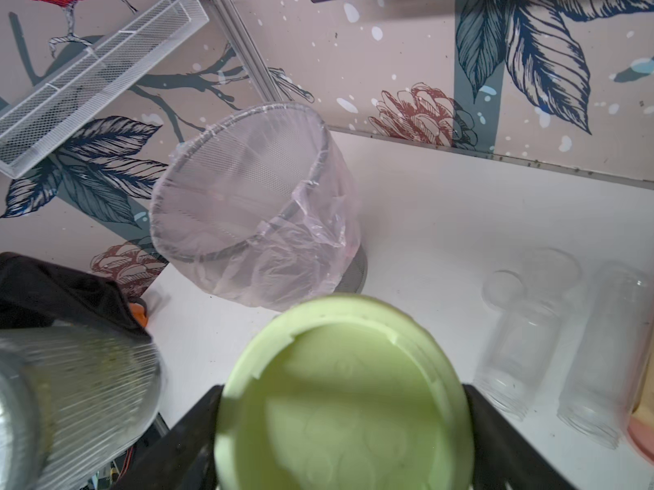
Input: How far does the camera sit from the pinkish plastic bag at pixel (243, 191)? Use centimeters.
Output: 45.6 cm
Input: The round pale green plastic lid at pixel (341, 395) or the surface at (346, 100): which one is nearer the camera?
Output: The round pale green plastic lid at pixel (341, 395)
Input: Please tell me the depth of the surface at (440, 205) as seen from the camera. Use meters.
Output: 0.521 m
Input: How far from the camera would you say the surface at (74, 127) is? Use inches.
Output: 19.5 in
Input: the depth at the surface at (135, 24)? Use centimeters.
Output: 56.4 cm
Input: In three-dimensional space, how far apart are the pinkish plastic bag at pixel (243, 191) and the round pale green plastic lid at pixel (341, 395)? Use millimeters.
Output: 410 mm
